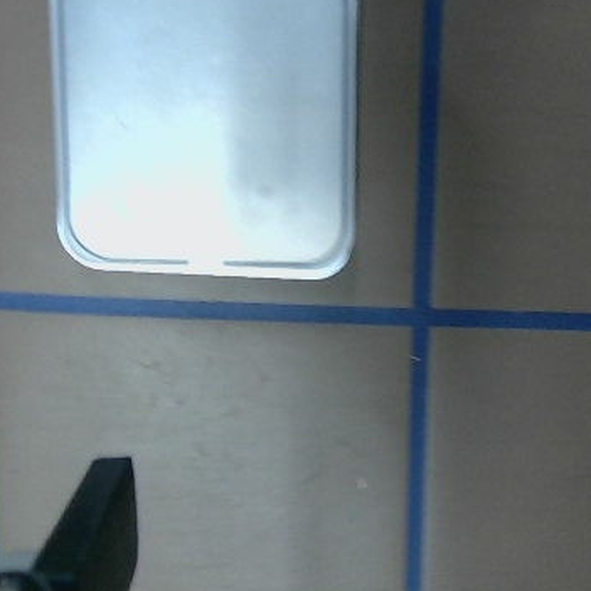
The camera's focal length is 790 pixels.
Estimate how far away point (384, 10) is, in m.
0.41
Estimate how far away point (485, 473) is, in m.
0.45
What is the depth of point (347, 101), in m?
0.38
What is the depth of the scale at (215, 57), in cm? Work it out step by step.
True size ≈ 14.4 cm
Edge pixels: (54, 54), (355, 61)
Size in pixels = sqrt((355 - 54)^2 + (61 - 54)^2) = 301 px
Distance = focal length * true size / size in pixels = 790 * 14.4 / 301 = 37.8 cm
